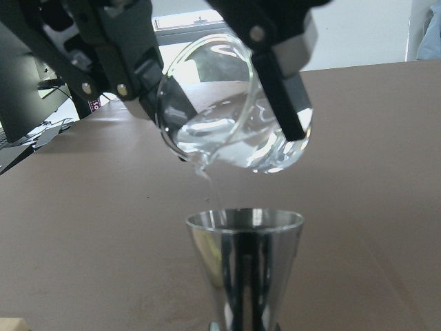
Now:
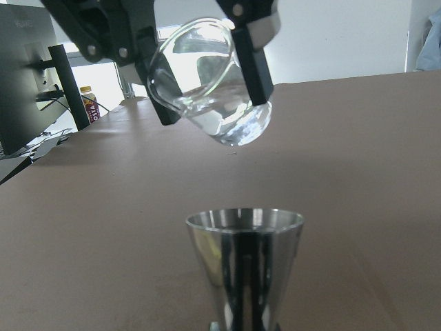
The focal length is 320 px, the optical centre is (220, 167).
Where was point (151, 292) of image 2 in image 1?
[162, 273]
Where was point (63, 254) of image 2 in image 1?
[72, 239]
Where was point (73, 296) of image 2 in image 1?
[84, 279]
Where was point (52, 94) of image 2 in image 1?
[53, 82]
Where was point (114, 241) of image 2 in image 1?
[122, 226]
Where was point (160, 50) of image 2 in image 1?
moved
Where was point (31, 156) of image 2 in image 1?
[33, 145]
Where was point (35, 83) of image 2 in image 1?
[36, 70]
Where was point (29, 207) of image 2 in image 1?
[35, 193]
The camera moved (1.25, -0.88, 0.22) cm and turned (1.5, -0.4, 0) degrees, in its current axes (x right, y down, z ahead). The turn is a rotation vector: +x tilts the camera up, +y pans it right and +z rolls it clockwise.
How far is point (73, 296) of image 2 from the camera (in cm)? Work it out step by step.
In image 1: (84, 279)
Lens distortion: small
Corrected for the turn = (84, 279) rotated by (-1.5, 0.4, 0) degrees = (85, 288)
Shift in x = 85 - 73 = 12 px
Pixels from centre = 85 - 220 = -135 px
Depth = (focal length * move right - pixels from centre * move ahead) / shift = (320 * 1.25 - (-135) * 0.22) / 12 = (400 - (-29.7)) / 12 = 429.7 / 12 = 35.8 cm
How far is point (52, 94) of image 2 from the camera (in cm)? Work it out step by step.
In image 1: (53, 82)
Lens distortion: small
Corrected for the turn = (53, 82) rotated by (-1.5, 0.4, 0) degrees = (57, 91)
Shift in x = 57 - 52 = 5 px, too small to triangulate
Depth by eye ~ 94.2 cm
